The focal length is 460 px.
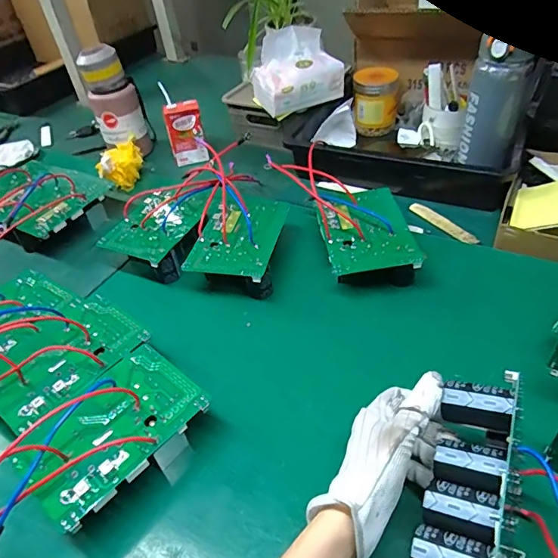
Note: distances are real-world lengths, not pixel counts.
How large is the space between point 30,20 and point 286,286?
4.821 ft

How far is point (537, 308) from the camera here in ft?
1.93

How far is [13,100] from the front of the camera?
1.23m

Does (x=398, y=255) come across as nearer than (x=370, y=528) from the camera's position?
No

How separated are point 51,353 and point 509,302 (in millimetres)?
560

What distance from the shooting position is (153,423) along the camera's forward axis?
43.4 centimetres

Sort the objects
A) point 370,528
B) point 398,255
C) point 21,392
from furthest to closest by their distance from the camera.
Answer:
point 398,255
point 21,392
point 370,528

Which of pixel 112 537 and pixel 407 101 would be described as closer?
pixel 112 537

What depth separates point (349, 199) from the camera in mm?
660

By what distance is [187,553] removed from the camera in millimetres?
391

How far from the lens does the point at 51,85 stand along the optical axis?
1268 mm

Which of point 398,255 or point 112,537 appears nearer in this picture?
point 112,537

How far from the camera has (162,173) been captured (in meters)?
0.95

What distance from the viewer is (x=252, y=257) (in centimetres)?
59.3

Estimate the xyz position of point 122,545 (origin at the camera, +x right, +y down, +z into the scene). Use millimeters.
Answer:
(-137, 232, 401)

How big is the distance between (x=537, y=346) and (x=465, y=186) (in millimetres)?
280

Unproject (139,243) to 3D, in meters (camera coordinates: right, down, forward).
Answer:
(-0.196, -0.049, 0.647)

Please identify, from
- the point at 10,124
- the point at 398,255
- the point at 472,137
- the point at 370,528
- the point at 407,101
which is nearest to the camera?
the point at 370,528

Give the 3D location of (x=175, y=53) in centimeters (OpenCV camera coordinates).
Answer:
(-32.0, -69.9, 142.6)

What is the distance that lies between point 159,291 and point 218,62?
3.625ft

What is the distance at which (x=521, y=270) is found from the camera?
62.2cm

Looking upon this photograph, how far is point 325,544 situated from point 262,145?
2.394 feet

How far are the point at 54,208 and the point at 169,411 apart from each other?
1.494ft
